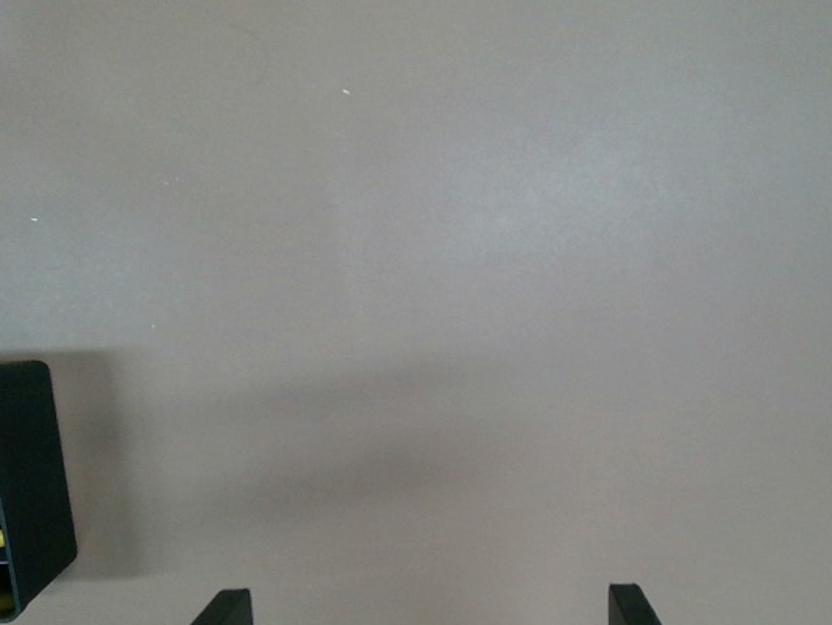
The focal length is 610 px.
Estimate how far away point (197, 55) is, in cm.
57.2
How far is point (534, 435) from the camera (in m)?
0.635
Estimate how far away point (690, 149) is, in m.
0.586
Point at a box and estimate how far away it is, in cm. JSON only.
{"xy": [24, 469], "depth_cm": 56.7}
